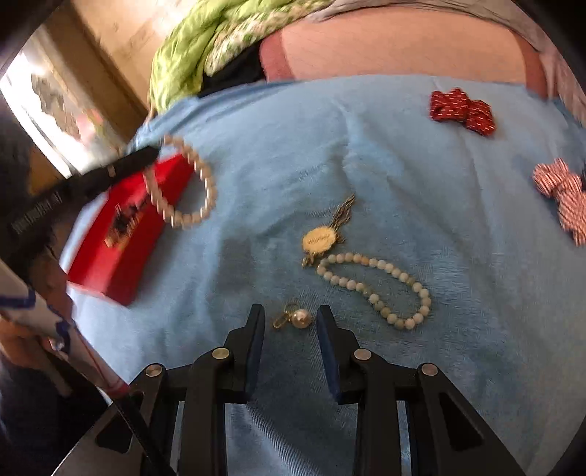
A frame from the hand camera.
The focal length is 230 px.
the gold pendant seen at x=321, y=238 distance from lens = 16 cm
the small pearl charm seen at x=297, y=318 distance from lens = 13 cm
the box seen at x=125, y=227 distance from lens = 29 cm
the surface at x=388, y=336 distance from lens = 11 cm
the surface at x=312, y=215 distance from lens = 18 cm
